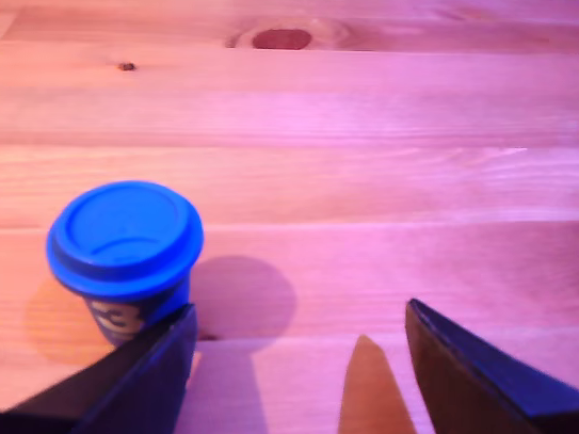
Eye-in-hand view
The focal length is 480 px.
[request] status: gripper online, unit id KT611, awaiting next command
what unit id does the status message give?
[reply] KT611
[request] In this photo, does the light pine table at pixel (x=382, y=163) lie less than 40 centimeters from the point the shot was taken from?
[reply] Yes
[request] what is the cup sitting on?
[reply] a wooden surface
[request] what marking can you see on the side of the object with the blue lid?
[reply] there's a pale number 3 on its dark side.
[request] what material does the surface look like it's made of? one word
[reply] wood
